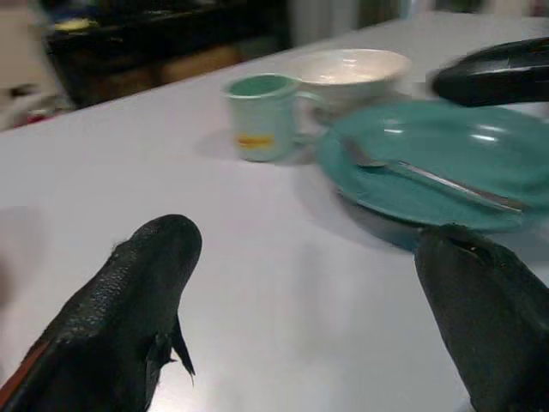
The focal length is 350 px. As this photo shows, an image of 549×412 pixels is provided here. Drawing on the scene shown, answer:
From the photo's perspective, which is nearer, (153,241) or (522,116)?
(153,241)

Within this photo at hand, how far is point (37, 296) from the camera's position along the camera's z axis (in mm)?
273

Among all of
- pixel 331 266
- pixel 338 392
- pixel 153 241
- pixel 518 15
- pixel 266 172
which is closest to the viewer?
pixel 153 241

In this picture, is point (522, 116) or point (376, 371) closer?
point (376, 371)

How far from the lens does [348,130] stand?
1.237ft

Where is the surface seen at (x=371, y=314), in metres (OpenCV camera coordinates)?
(0.061, 0.071, 0.227)

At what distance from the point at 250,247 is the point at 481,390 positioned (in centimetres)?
22.6

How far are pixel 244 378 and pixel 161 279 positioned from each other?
153 mm

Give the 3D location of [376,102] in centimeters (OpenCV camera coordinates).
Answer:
(12.0, -12.5, 42.4)

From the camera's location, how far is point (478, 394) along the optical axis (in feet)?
0.240

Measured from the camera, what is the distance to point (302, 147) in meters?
0.410

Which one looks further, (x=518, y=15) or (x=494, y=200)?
(x=518, y=15)

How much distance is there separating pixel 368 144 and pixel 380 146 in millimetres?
12

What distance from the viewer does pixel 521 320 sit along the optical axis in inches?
2.43

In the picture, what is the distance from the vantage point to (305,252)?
10.87 inches

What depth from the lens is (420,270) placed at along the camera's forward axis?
99 millimetres

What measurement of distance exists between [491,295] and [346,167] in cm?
27.5

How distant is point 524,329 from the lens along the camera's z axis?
6.1 centimetres

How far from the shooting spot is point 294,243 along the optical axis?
286 mm

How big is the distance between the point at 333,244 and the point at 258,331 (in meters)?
0.093

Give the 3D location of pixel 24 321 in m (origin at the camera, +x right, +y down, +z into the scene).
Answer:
(-0.185, 0.085, 0.255)

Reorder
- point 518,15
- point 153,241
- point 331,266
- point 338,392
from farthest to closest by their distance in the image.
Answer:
point 518,15
point 331,266
point 338,392
point 153,241

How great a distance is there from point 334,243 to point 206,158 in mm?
208
